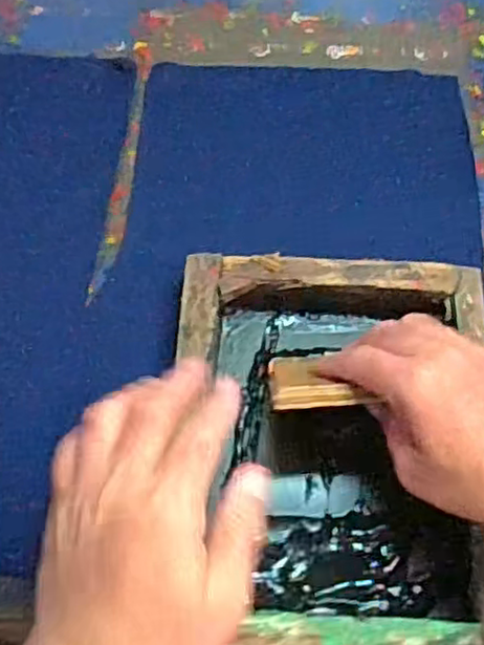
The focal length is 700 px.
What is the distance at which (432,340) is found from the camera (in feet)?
1.390

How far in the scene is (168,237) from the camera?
2.034ft

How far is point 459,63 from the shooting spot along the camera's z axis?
2.202 feet

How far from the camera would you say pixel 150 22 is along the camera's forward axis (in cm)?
71.2

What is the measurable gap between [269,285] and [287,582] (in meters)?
0.207

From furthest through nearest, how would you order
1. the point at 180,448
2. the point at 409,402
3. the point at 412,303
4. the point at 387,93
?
the point at 387,93 > the point at 412,303 > the point at 409,402 > the point at 180,448

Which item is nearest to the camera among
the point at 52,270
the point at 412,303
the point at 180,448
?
the point at 180,448

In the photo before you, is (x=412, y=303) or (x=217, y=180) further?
(x=217, y=180)

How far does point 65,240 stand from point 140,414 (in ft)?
0.912

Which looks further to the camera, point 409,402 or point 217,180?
point 217,180

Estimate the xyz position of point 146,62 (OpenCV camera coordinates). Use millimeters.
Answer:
(-97, -263, 685)

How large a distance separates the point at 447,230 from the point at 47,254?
350 mm

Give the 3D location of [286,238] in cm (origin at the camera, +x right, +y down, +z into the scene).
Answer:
(4.1, -7.7, 63.1)

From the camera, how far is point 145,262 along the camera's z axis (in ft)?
2.004

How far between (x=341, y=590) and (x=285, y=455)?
0.097 m

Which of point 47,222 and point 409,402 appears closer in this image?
point 409,402

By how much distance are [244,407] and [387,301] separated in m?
0.137

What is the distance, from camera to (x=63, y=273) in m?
0.601

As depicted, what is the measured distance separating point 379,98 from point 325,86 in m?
0.056

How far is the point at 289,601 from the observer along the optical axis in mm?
484

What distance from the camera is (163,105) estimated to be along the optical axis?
66.7 cm

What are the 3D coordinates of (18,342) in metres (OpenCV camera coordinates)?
(-0.183, 0.015, 0.582)

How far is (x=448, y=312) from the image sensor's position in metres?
0.528
